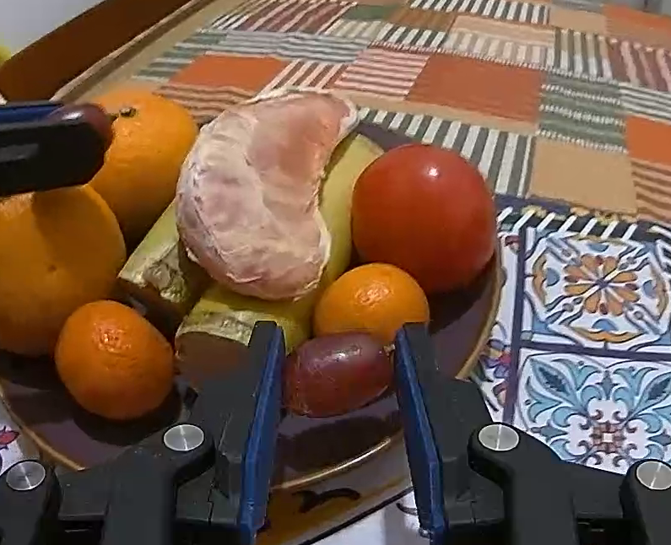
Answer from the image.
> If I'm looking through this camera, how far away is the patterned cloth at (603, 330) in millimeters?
Maybe 177 mm.
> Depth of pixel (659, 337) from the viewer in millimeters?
Maybe 170 mm.
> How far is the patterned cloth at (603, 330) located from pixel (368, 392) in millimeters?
It's about 110 mm.
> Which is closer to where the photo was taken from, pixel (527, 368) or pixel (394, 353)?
Closer: pixel (394, 353)
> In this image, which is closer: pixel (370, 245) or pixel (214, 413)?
I'd say pixel (214, 413).
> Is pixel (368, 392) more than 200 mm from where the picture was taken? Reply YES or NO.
NO
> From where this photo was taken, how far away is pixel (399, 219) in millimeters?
It's roughly 155 mm from the lens.
